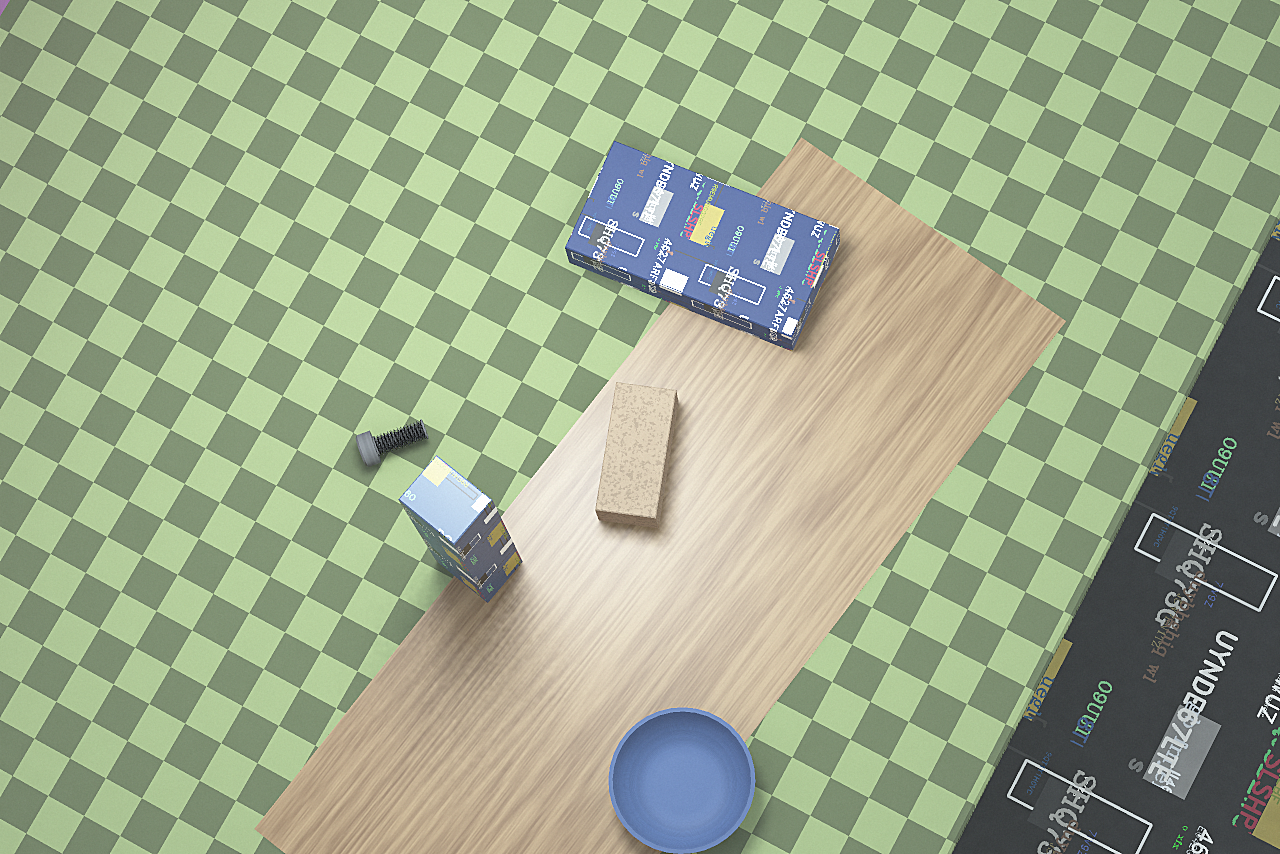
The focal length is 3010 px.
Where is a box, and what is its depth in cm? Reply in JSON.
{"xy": [637, 455], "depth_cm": 215.6}
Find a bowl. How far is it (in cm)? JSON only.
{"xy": [681, 780], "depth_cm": 212.3}
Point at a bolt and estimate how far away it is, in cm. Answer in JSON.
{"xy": [388, 441], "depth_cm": 218.8}
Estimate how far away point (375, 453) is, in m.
2.182
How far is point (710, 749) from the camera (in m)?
2.126
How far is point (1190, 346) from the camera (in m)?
2.184
